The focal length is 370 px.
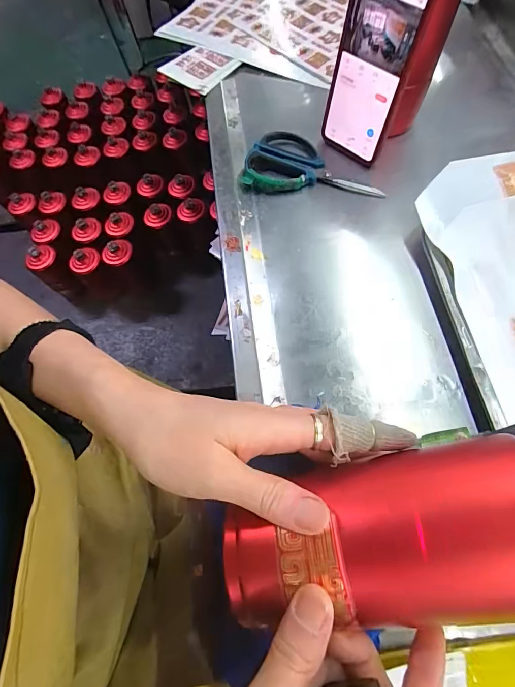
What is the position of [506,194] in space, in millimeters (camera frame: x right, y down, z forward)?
(257, -154, 373)

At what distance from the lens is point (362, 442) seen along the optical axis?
0.210 meters

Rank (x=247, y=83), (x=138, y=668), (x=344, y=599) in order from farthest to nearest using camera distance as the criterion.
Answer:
1. (x=247, y=83)
2. (x=138, y=668)
3. (x=344, y=599)

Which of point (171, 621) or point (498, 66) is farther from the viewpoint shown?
point (498, 66)

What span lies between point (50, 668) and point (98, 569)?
0.139 m

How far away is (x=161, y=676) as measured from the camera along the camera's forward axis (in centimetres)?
31.9

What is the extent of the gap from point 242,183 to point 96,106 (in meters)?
1.090

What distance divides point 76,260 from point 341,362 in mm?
836

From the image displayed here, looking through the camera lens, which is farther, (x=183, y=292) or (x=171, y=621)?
(x=183, y=292)

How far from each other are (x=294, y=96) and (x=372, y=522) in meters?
0.539

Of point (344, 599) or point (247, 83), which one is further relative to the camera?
point (247, 83)

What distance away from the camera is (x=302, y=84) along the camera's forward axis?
20.18 inches

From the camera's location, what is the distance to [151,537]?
0.399 m

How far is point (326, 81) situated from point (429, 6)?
0.209 meters

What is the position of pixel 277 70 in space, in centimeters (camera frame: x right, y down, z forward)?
(2.9, -39.4, 53.1)

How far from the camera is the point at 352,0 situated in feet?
1.142

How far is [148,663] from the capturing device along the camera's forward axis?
0.327 m

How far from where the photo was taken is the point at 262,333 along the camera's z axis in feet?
1.179

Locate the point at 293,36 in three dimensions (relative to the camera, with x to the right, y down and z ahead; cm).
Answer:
(5.5, -47.2, 56.2)

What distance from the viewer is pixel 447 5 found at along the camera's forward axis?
34.2 centimetres

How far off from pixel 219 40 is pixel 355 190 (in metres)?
0.355

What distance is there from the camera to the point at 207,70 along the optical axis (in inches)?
20.51

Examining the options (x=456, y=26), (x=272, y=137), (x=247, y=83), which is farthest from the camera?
(x=456, y=26)
